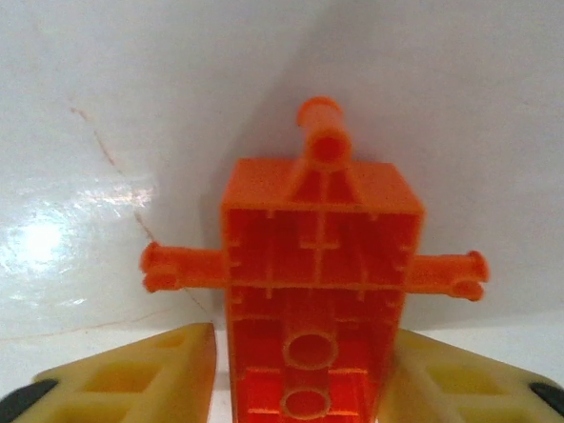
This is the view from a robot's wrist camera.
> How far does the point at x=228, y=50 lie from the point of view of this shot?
I'd say 0.067 metres.
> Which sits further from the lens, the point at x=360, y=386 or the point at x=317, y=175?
That's the point at x=360, y=386.
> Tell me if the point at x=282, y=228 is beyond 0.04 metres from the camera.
Yes.
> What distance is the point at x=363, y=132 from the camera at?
I'd say 0.074 metres.
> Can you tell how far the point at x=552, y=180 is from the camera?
It's roughly 0.078 metres from the lens.
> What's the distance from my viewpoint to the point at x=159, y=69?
Depth: 0.069 metres.
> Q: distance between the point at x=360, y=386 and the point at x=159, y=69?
I get 0.076 metres.
